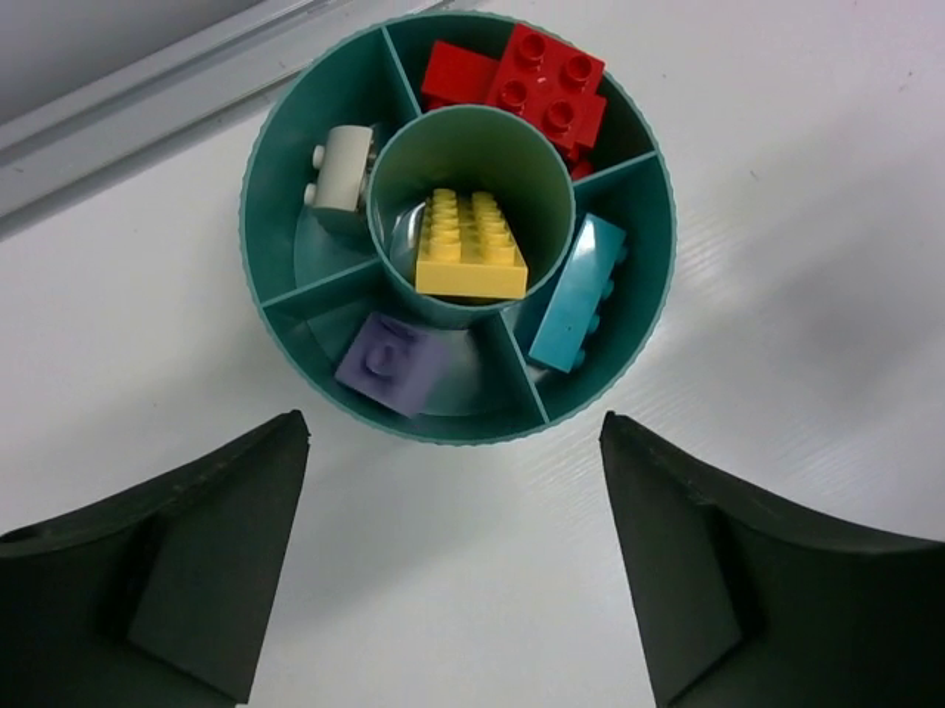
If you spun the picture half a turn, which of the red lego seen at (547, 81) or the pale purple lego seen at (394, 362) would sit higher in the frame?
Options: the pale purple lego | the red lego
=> the pale purple lego
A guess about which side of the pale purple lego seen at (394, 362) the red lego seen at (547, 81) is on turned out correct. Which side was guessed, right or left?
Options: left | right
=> right
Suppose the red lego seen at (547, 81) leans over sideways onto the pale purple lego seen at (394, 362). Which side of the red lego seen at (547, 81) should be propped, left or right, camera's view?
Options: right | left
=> left
